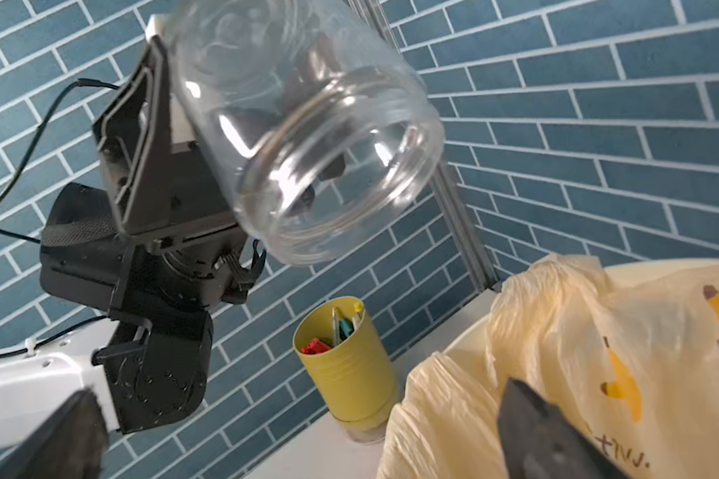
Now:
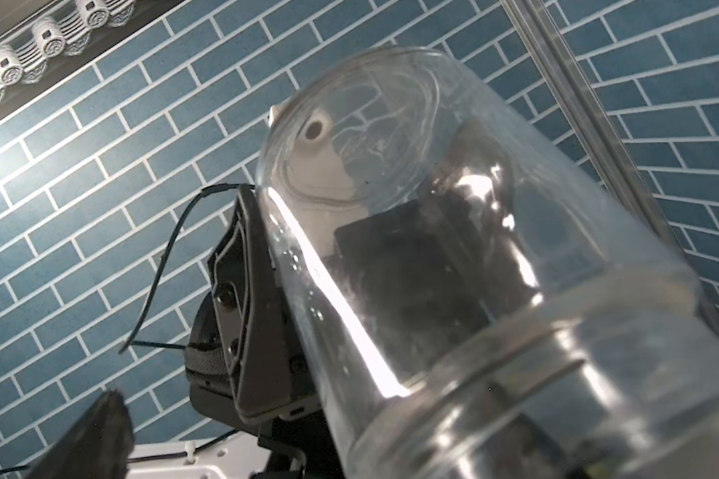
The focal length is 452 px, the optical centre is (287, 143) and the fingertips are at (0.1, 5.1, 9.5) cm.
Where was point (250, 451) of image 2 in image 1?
[93, 335]
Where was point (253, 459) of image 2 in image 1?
[97, 339]
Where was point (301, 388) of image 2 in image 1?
[176, 217]
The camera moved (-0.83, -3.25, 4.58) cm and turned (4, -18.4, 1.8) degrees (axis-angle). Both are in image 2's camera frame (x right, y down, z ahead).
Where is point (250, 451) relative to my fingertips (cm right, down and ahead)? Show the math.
Same point in image 1: (93, 335)
Lens distortion: small
Corrected for the turn = (93, 335) rotated by (-4, 18.4, -1.8) degrees = (252, 360)
Disparity in y = 360 - 451 = -91 px
Pixels from centre = 360 - 143 = 217 px
Depth = (focal length × move down - pixels from centre × move ahead) / disparity = (452 × (-3.25) - 217 × 4.58) / (-91) = (-1469 - 993.86) / (-91) = -2462.86 / (-91) = 27.1 cm
Right of the camera ≈ -2.3 cm
Down from the camera ≈ 17.2 cm
From the fingertips = (right, down, depth) - fingertips = (-2.3, 17.2, 27.1) - (0.1, 5.1, 9.5) = (-2.4, 12.1, 17.6) cm
If I closed now, would that point be between the fingertips? no
